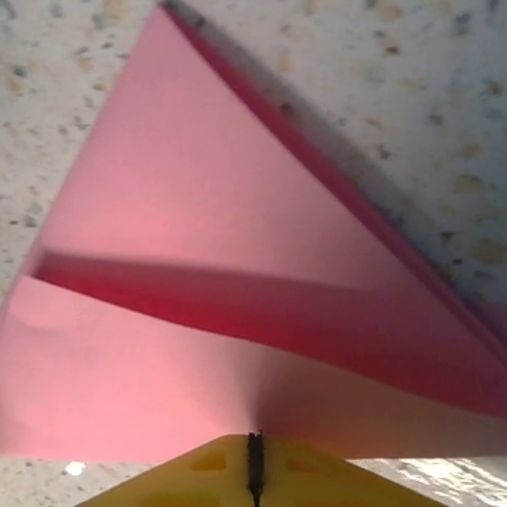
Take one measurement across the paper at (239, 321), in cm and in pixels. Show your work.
Actual size ≈ 9.1 cm
Opposite edges: (48, 214), (477, 454)
Apparent size = sqrt((477 - 48)^2 + (454 - 214)^2) = 492 px
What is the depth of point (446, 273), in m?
0.078
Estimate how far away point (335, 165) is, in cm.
7.8
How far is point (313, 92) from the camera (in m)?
0.075
